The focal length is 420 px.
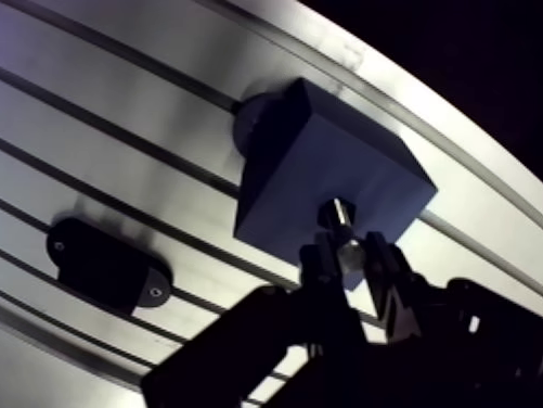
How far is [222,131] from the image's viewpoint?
0.25m

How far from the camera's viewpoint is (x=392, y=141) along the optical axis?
0.730ft

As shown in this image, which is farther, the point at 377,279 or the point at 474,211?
the point at 474,211

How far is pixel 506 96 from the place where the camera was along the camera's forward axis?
1.06 metres

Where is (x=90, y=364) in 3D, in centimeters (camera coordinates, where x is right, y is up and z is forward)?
(-17.3, -15.2, 34.9)

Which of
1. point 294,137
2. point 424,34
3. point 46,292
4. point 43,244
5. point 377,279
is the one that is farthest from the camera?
point 424,34

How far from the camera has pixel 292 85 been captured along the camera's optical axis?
23.8cm

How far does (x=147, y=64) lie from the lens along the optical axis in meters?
0.24

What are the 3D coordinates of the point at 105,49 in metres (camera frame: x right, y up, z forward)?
(-0.101, 0.094, 0.226)

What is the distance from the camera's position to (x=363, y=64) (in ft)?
0.77

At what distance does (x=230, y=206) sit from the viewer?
27.8cm

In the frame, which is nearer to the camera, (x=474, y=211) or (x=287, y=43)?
(x=287, y=43)

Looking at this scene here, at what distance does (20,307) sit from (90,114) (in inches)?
8.17

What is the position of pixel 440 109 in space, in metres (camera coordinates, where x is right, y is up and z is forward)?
(0.108, 0.061, 0.246)

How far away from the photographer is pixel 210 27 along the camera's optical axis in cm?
22.2

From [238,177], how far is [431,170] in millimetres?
129

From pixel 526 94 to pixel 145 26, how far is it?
1214mm

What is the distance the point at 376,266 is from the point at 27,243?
272 mm

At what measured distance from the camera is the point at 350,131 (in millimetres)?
184

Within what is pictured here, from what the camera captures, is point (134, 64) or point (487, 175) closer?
point (134, 64)

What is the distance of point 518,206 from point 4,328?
18.26 inches

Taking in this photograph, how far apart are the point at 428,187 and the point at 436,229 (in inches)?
4.53

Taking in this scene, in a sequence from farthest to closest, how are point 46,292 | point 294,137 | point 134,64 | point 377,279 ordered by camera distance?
point 46,292 → point 134,64 → point 294,137 → point 377,279
